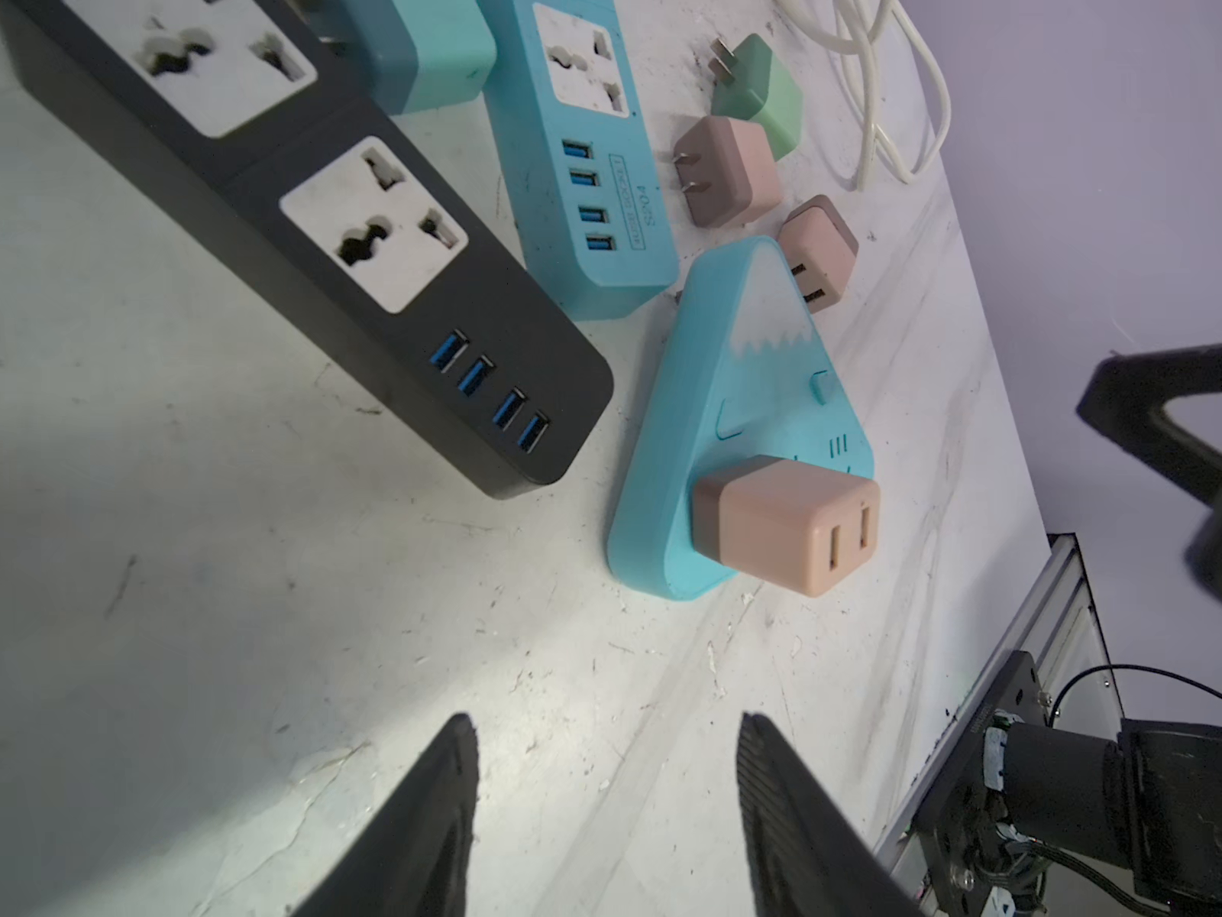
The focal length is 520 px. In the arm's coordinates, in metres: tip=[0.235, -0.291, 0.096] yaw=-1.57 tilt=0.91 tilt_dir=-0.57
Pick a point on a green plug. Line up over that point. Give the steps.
Green plug: pixel (758, 93)
Spot straight below the gripper: (462, 689)
Error right in the image ≈ 0.122 m
Error up in the image ≈ 0.257 m
Image right, in the arm's axes = (cos(yaw), sin(yaw)) = (cos(-1.57), sin(-1.57)) = (0.001, -1.000)
Image up, in the arm's axes = (-sin(yaw), cos(yaw)) = (1.000, 0.001)
Move = error right × image right + error up × image up = 0.122 × (0.001, -1.000) + 0.257 × (1.000, 0.001) = (0.257, -0.122) m
New position = tip + move = (0.235, -0.291) + (0.257, -0.122) = (0.492, -0.413) m
Length of the move = √(0.257² + (-0.122)²) = 0.284 m
Lined up already (within 0.02 m)? 0.284 ≥ 0.02, so no
